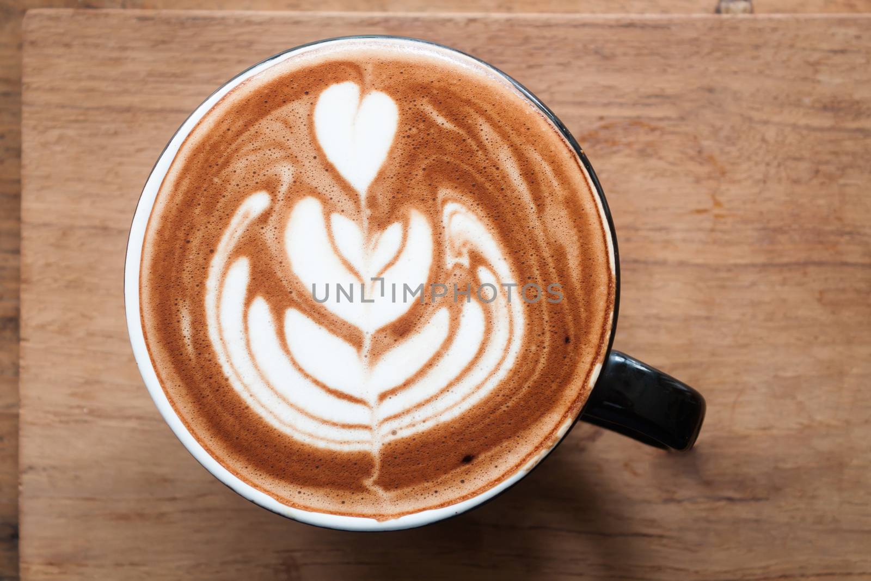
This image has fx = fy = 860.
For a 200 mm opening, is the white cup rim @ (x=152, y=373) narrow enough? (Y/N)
Y

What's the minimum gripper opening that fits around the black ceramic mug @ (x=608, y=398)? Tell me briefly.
I'd say 95 mm.

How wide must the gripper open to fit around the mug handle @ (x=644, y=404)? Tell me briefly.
That'd be about 15 mm.

